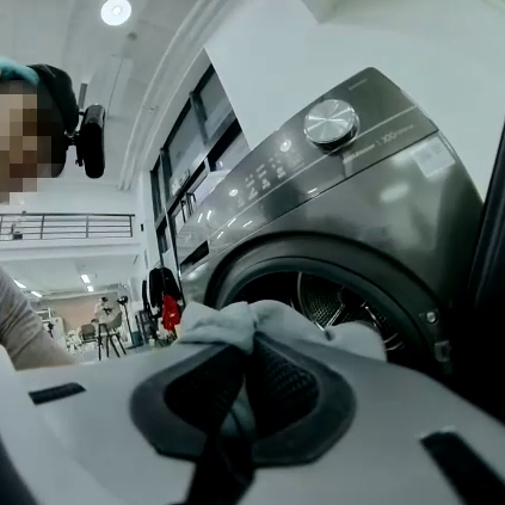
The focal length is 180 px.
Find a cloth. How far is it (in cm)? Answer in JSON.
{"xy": [171, 313], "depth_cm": 270.5}
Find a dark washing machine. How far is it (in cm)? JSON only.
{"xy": [351, 215], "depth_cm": 17.7}
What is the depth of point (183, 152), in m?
3.347
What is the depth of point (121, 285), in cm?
478.7
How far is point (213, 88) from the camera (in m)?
2.510
